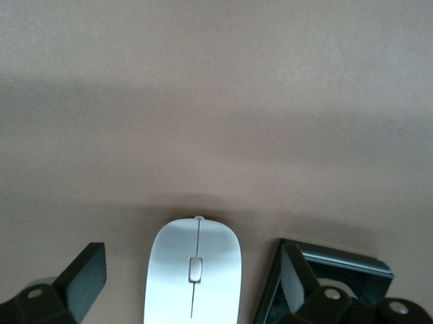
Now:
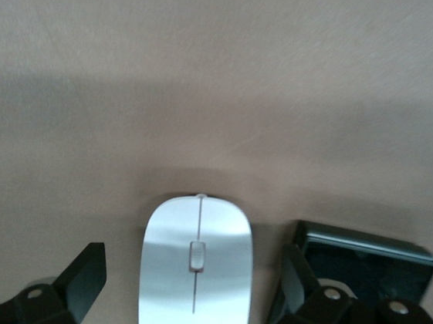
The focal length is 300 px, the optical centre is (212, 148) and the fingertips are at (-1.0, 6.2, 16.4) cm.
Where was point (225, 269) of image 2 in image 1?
[219, 282]
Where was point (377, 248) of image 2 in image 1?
[345, 262]
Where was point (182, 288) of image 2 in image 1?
[182, 297]
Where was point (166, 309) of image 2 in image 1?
[168, 314]
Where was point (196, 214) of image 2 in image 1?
[195, 233]
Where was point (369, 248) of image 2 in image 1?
[338, 262]
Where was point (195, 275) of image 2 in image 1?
[193, 285]
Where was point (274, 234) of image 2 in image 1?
[259, 250]
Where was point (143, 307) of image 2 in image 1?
[148, 312]
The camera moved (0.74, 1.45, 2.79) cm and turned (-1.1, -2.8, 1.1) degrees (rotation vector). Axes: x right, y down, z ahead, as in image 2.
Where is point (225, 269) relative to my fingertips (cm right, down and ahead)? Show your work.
Match in image 1: (219, 282)
Lens distortion: small
Corrected for the turn = (219, 282) rotated by (1.1, 2.8, -1.1) degrees = (236, 275)
Disparity in x = 236 − 225 = 11 px
Pixels from centre = 236 − 212 = 24 px
Depth = (focal length × move right − pixels from centre × move ahead) / disparity = (300 × 0.74 − 24 × 2.79) / 11 = (222 − 66.96) / 11 = 155.04 / 11 = 14.1 cm
Right of the camera = (x − centre x) × depth / focal length = (225 − 212) × 14.1 / 300 = 0.6 cm
Down from the camera = (y − centre y) × depth / focal length = (269 − 148) × 14.1 / 300 = 5.7 cm
From the fingertips = (right, down, depth) − fingertips = (0.6, 5.7, 14.1) − (-1.0, 6.2, 16.4) = (1.6, -0.5, -2.3) cm
Is that point where the fingertips would close? yes
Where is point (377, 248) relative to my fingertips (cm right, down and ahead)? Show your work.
Match in image 1: (345, 262)
Lens distortion: small
Corrected for the turn = (345, 262) rotated by (1.1, 2.8, -1.1) degrees = (364, 255)
Disparity in x = 364 − 377 = -13 px
Pixels from centre = 364 − 212 = 152 px
Depth = (focal length × move right − pixels from centre × move ahead) / disparity = (300 × 0.74 − 152 × 2.79) / (-13) = (222 − 424.08) / (-13) = -202.08 / (-13) = 15.5 cm
Right of the camera = (x − centre x) × depth / focal length = (377 − 212) × 15.5 / 300 = 8.5 cm
Down from the camera = (y − centre y) × depth / focal length = (248 − 148) × 15.5 / 300 = 5.2 cm
From the fingertips = (right, down, depth) − fingertips = (8.5, 5.2, 15.5) − (-1.0, 6.2, 16.4) = (9.5, -1.0, -0.9) cm
Is that point where the fingertips would close? no
